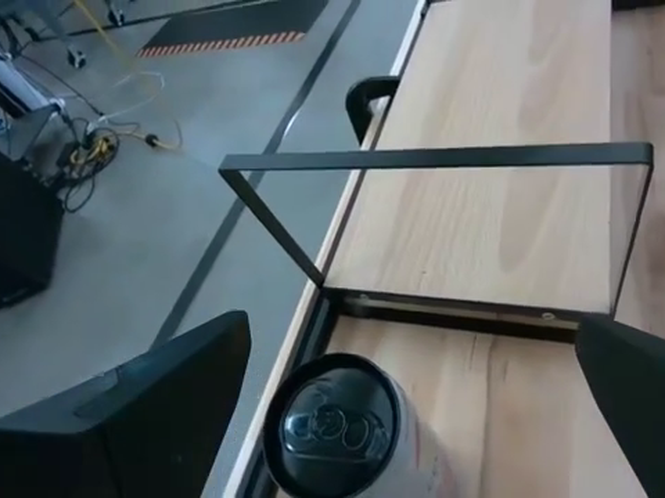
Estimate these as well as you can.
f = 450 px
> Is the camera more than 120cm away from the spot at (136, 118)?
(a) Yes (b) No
a
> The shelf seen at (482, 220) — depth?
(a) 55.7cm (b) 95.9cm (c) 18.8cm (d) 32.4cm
d
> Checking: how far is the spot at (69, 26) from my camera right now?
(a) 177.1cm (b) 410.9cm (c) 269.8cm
b
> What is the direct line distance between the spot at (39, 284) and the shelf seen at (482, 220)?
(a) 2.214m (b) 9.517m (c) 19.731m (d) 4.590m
a
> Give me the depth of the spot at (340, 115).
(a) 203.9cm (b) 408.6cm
a
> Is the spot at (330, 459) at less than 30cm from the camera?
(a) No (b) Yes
b
